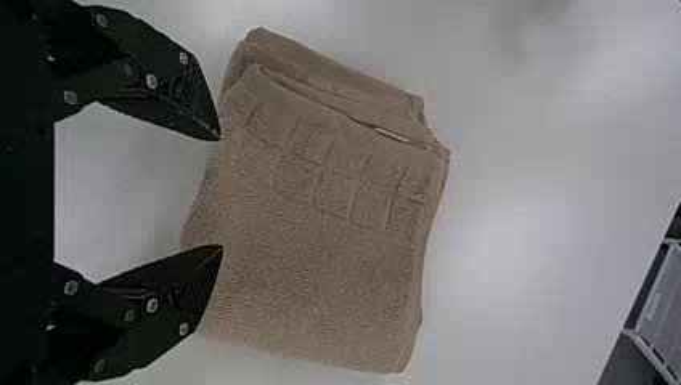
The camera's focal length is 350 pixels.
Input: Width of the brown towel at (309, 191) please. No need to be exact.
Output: Looks like 0.16m.
